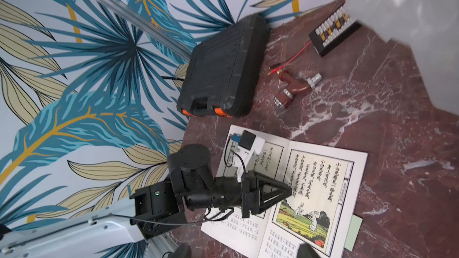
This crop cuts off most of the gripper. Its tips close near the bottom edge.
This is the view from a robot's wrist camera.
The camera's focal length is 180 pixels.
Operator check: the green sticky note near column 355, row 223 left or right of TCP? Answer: right
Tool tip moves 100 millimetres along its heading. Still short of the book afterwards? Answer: Yep
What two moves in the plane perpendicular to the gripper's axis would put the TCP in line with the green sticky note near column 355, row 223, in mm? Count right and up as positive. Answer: [182, -145]
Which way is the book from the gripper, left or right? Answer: right
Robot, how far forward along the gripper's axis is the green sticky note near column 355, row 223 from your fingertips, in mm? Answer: 154
